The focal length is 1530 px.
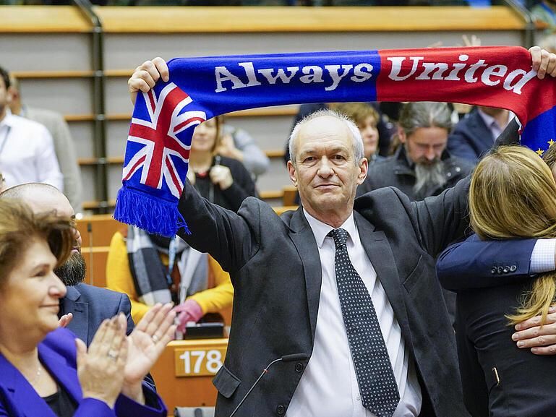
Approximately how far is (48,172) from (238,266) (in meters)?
4.54

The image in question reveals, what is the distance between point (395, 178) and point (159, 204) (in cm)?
273

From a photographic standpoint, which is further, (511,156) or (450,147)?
(450,147)

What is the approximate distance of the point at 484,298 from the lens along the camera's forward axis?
13.0 feet

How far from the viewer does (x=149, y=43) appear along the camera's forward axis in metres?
13.3

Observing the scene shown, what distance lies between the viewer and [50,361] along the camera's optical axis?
3.45 metres

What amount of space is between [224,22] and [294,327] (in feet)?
30.5

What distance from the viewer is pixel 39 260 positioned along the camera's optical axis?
3.19 m

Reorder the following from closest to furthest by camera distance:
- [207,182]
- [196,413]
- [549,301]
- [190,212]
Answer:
[549,301], [190,212], [196,413], [207,182]

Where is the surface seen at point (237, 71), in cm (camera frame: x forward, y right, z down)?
(493, -13, -44)

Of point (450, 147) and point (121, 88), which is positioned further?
point (121, 88)

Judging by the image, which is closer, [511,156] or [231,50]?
[511,156]

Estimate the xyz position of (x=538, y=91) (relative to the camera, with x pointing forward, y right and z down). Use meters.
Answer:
(5.26, 0.90, -0.40)

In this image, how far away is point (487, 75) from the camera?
528 cm

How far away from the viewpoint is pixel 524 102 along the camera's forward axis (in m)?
5.23

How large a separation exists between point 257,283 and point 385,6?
34.1 ft

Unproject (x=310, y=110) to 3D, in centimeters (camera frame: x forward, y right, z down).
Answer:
(899, 19, -58)

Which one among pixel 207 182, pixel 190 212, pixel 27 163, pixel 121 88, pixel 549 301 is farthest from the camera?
pixel 121 88

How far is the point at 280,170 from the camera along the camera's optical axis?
14023 mm

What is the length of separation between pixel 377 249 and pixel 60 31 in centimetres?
847

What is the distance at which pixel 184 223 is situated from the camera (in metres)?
4.56

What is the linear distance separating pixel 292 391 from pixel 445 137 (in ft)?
10.2

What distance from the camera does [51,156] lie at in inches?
356
